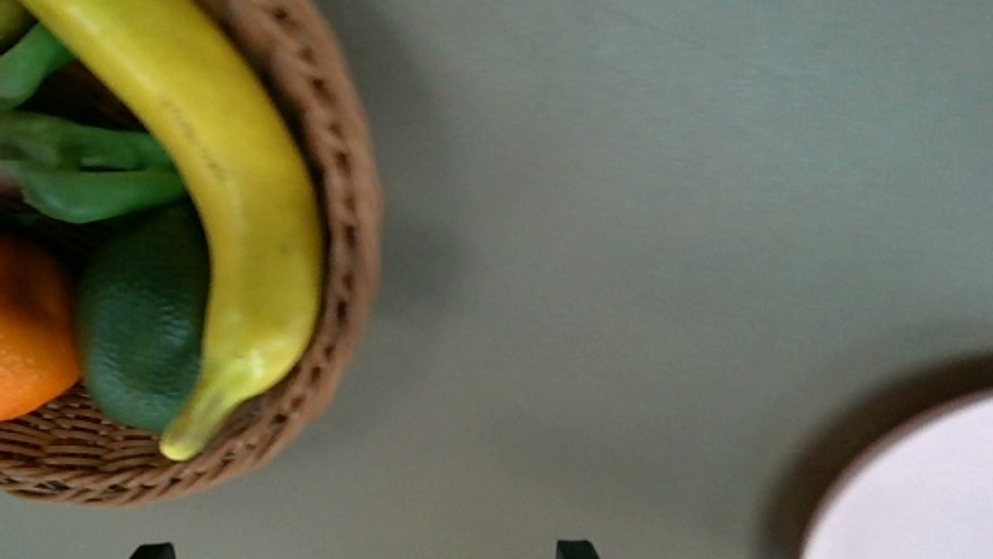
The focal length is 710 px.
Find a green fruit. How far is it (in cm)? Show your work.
Pixel: (146, 280)
Endpoints: (127, 425), (153, 213)
Apparent size = √((153 - 127)² + (425 - 213)²) = 214 px
Real size ≈ 7.7 cm
Distance from the camera = focal length × real size / apparent size = 710 × 7.7 / 214 = 25.5 cm
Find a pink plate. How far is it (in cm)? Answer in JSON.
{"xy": [897, 550], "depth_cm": 34.7}
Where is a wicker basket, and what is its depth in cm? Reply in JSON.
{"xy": [62, 453], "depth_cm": 28.8}
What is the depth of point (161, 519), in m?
0.37
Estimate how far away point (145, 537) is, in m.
0.37
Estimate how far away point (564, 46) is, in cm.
27.1
